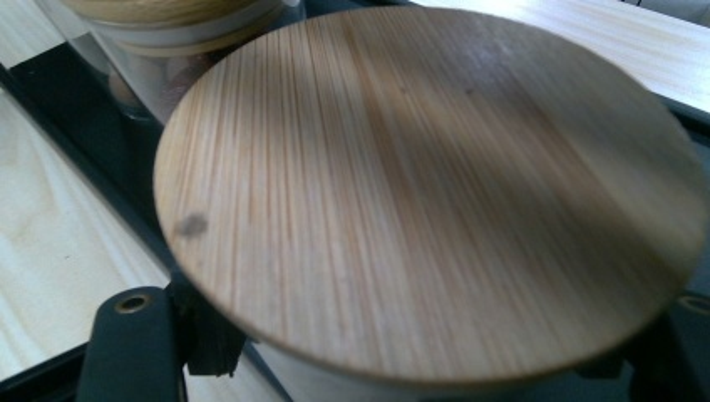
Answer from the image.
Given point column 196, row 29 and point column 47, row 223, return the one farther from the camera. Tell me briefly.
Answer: Point column 47, row 223 is the farther one.
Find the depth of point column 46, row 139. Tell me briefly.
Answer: 19.7 cm.
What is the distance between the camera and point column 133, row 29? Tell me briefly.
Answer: Depth: 8.8 cm.
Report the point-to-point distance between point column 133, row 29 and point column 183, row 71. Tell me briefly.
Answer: Just about 1.6 cm.
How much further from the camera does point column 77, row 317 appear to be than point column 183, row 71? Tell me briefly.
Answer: I'd say 3.7 cm.
